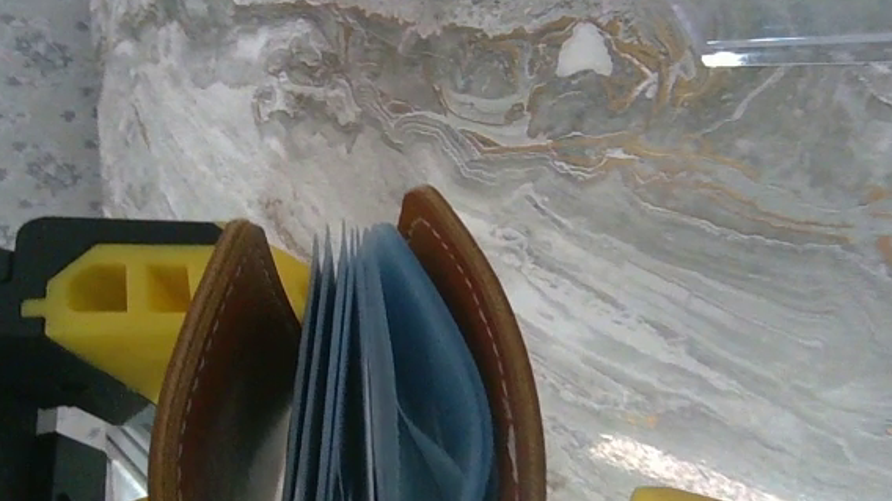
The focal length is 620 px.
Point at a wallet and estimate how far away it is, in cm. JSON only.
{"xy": [347, 464], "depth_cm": 8.0}
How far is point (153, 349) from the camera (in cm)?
11.9
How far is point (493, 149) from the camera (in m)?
0.24
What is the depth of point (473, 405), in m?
0.08
